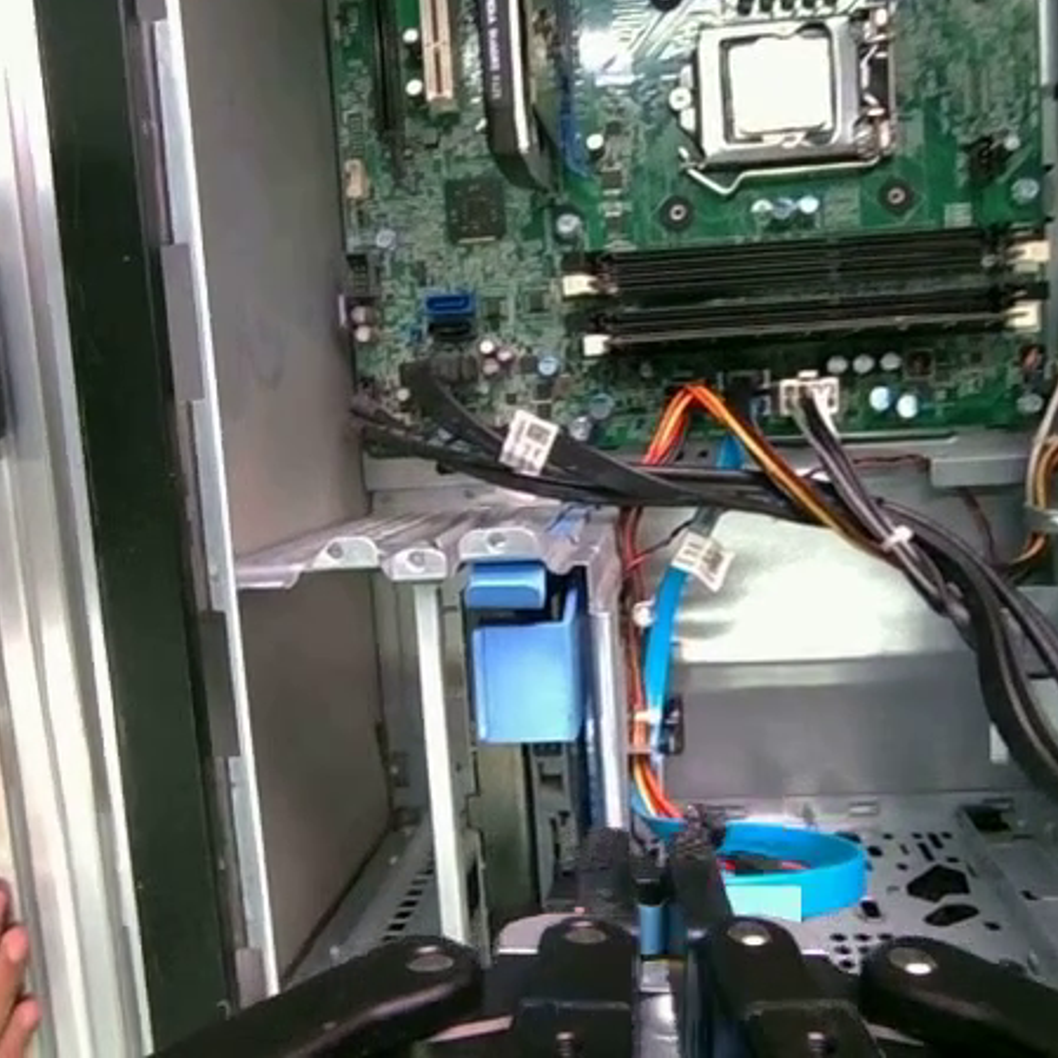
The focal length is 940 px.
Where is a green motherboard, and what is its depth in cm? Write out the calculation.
Pixel: (764, 173)
Opposite edges: (342, 188), (1042, 188)
Apparent size = 1042 - 342 = 700 px
Actual size ≈ 24.1 cm
Distance from the camera = focal length × actual size / apparent size = 940 × 24.1 / 700 = 32.4 cm
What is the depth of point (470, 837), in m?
0.212
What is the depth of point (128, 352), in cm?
18.5
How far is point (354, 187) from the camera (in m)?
0.329
